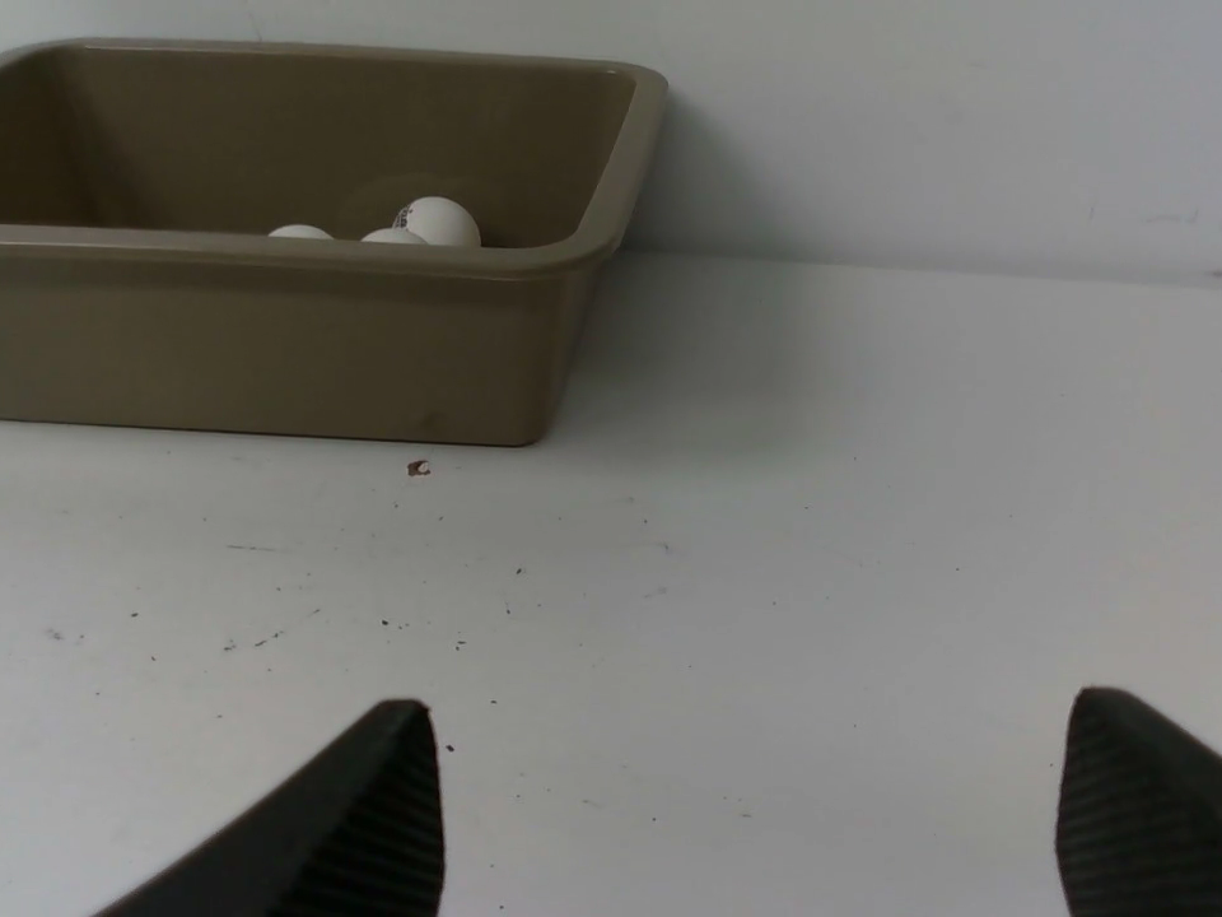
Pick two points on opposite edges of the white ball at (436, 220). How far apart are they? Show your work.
Real size ≈ 3.6 cm
Endpoints: (397, 218), (476, 223)
Size in pixels = sqrt((476 - 397)^2 + (223 - 218)^2) = 79 px
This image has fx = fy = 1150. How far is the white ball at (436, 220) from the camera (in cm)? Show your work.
Distance = focal length * real size / size in pixels = 1150 * 3.6 / 79 = 52.4 cm
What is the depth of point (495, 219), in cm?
56.9
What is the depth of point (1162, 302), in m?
0.567
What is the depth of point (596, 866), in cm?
29.0
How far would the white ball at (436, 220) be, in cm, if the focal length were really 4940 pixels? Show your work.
Distance = focal length * real size / size in pixels = 4940 * 3.6 / 79 = 225.1 cm
